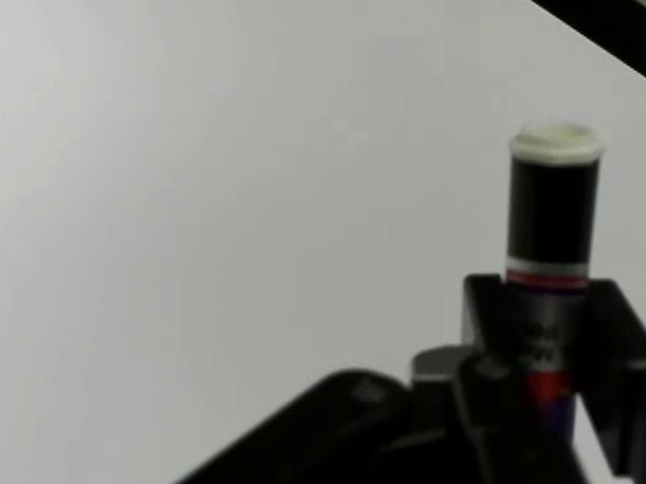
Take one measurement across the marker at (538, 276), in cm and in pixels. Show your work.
Physical size ≈ 1.6 cm
Endpoints: (505, 273), (588, 282)
Size in the image = sqrt((588 - 505)^2 + (282 - 273)^2) = 83 px
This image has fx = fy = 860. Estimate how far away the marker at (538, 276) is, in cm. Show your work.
Distance from the camera = focal length * physical size / size in the image = 860 * 1.6 / 83 = 16.6 cm
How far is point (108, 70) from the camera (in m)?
0.436
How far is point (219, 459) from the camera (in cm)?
10.7
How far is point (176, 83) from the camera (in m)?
0.457
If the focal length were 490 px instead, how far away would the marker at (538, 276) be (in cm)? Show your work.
Distance from the camera = focal length * physical size / size in the image = 490 * 1.6 / 83 = 9.4 cm
